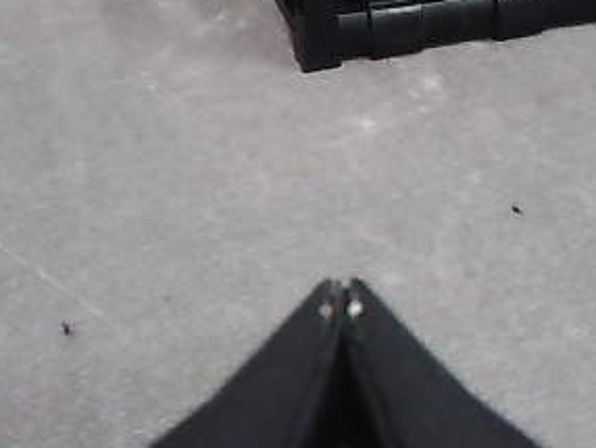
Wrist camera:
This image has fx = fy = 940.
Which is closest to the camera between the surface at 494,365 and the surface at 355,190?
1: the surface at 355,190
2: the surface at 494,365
2
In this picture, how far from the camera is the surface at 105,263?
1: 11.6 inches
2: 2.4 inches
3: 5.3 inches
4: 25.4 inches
1
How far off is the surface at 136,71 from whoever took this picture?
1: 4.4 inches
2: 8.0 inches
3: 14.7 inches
3
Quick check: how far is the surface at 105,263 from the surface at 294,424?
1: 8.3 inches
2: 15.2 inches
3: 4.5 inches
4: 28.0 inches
1
